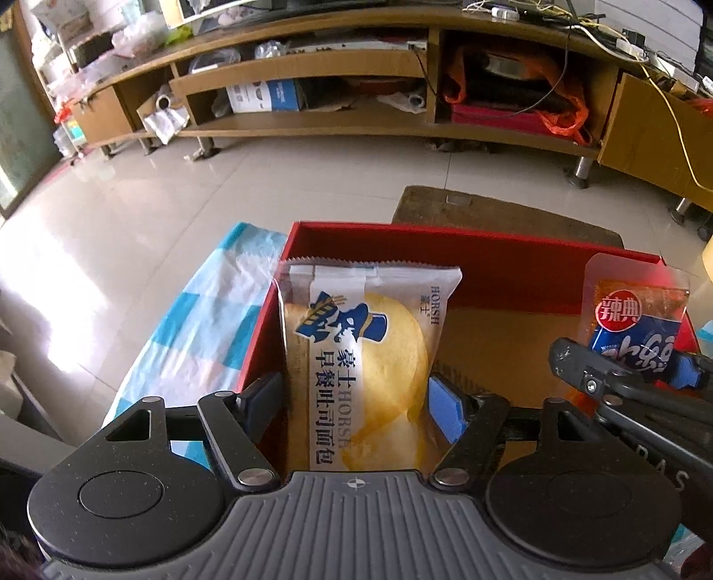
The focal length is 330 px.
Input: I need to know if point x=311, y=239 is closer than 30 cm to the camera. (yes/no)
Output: Yes.
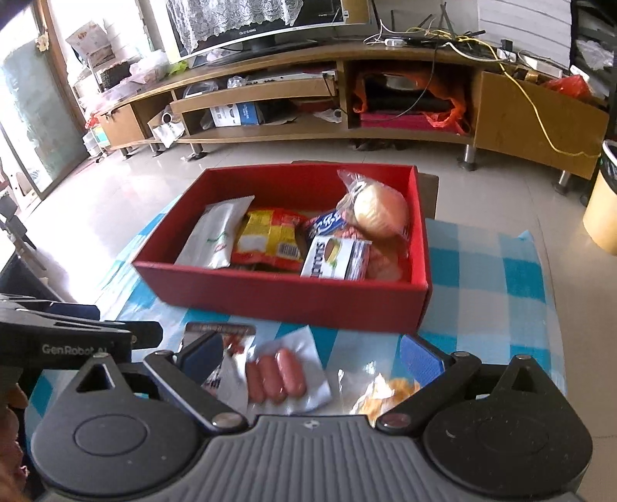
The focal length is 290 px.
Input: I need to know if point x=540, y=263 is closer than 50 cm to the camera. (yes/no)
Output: Yes.
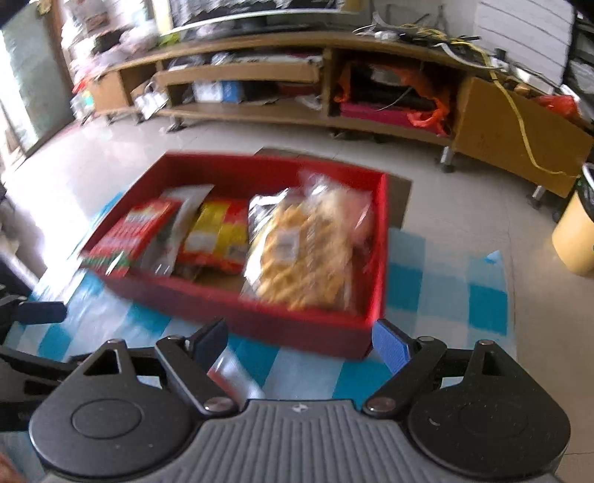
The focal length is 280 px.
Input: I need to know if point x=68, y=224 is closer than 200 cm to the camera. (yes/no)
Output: Yes.
